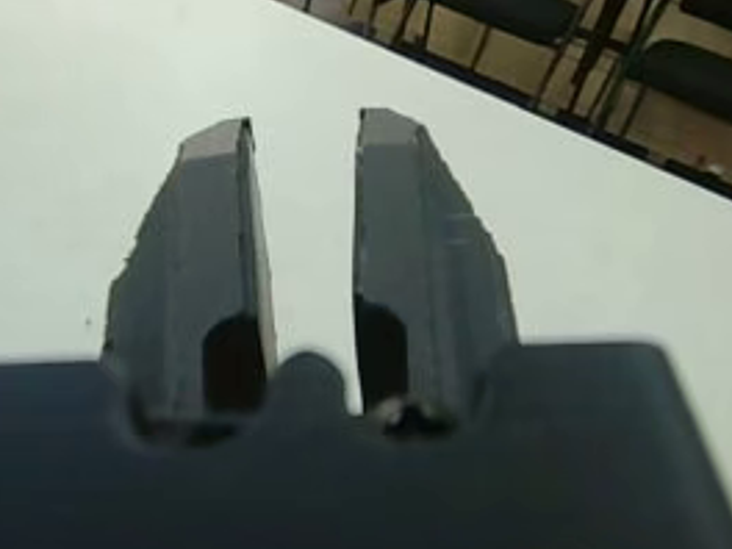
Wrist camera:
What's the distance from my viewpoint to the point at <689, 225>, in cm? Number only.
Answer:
54.4
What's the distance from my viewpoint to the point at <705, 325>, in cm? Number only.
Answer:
44.6
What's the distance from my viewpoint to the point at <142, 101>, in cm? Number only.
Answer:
48.4
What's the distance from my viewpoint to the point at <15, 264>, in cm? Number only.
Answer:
32.8
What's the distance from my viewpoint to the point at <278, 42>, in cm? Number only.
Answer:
63.2
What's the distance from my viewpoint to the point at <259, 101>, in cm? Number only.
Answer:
53.1
